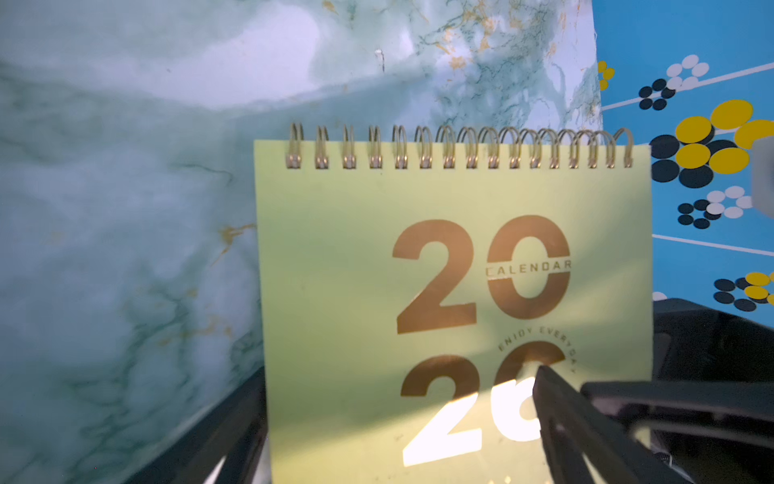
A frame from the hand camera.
Query: Looking at the gripper, is the yellow-green calendar seen at (335, 259) off to its left or its right?
A: right
B: left
Result: B
Query: Need the vertical delta between the gripper's pointing axis and the yellow-green calendar seen at (335, 259) in tool coordinates.
A: 4 centimeters up
B: 4 centimeters down
Result: A
Query: How far is the yellow-green calendar seen at (335, 259) from me, looking through this camera?
A: 5 centimeters
B: 9 centimeters
Result: B
